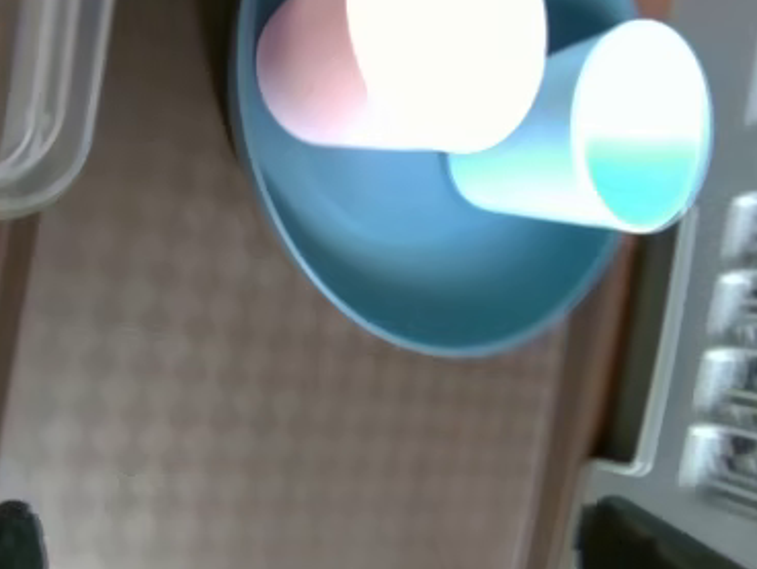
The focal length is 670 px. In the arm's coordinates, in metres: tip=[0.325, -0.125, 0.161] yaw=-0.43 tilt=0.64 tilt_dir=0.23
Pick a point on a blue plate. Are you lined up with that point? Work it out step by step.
Blue plate: at (450, 276)
Where the gripper would land if lowered straight down: (67, 359)
Error right in the image ≈ 0.163 m
Error up in the image ≈ 0.028 m
Image right, in the arm's axes = (cos(yaw), sin(yaw)) = (cos(-0.43), sin(-0.43)) = (0.909, -0.417)
Image up, in the arm's axes = (-sin(yaw), cos(yaw)) = (0.417, 0.909)
Move = error right × image right + error up × image up = 0.163 × (0.909, -0.417) + 0.028 × (0.417, 0.909) = (0.160, -0.043) m
New position = tip + move = (0.325, -0.125) + (0.160, -0.043) = (0.485, -0.168) m
Distance to move = √(0.160² + (-0.043)²) = 0.166 m
Lined up (within 0.02 m)? 0.166 ≥ 0.02, so no
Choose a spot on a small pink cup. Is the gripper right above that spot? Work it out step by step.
Small pink cup: at (405, 40)
Where the gripper would land if lowered straight down: (67, 359)
Error right in the image ≈ 0.078 m
Error up in the image ≈ 0.101 m
Image right, in the arm's axes = (cos(yaw), sin(yaw)) = (cos(-0.43), sin(-0.43)) = (0.909, -0.417)
Image up, in the arm's axes = (-sin(yaw), cos(yaw)) = (0.417, 0.909)
Move = error right × image right + error up × image up = 0.078 × (0.909, -0.417) + 0.101 × (0.417, 0.909) = (0.113, 0.059) m
New position = tip + move = (0.325, -0.125) + (0.113, 0.059) = (0.438, -0.066) m
Distance to move = √(0.113² + 0.059²) = 0.127 m
Lined up (within 0.02 m)? 0.127 ≥ 0.02, so no
